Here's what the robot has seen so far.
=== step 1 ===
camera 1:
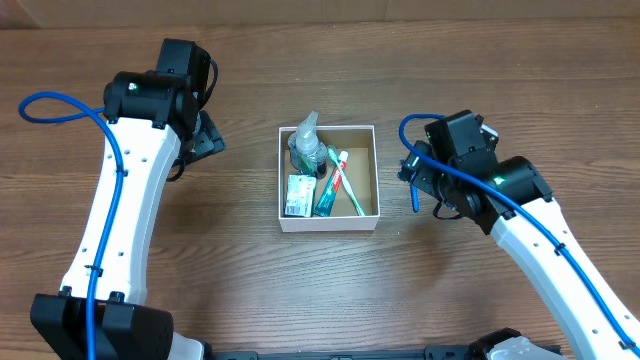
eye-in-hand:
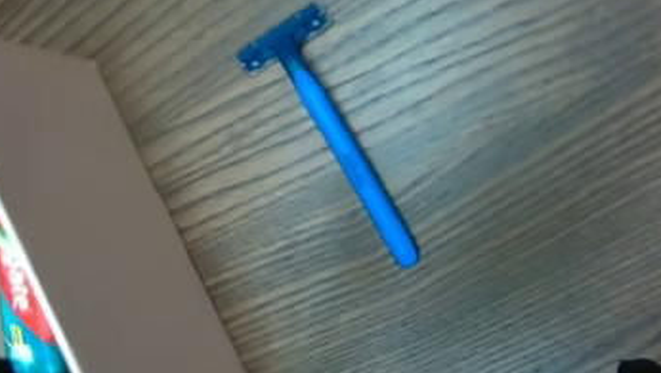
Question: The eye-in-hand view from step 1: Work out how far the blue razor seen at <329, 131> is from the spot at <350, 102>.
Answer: Approximately 2.2 centimeters.

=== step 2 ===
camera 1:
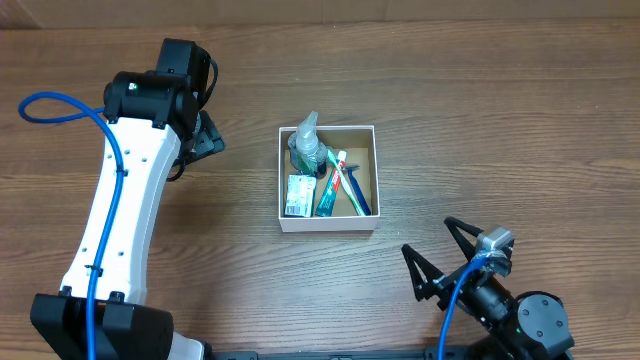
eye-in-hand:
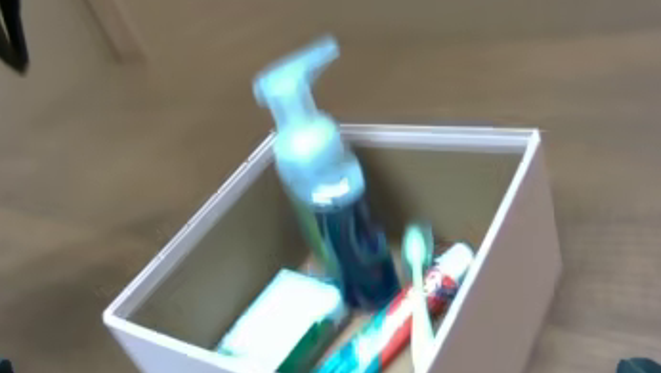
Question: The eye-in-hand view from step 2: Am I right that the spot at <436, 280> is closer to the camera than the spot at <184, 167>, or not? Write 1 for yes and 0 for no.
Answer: 1

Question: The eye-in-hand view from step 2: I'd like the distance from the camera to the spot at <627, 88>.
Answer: Close to 53.8 centimeters.

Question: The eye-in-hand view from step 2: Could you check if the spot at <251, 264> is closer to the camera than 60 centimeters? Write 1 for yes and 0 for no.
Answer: 1

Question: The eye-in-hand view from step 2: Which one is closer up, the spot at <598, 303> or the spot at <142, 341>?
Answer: Pretty sure it's the spot at <142, 341>.

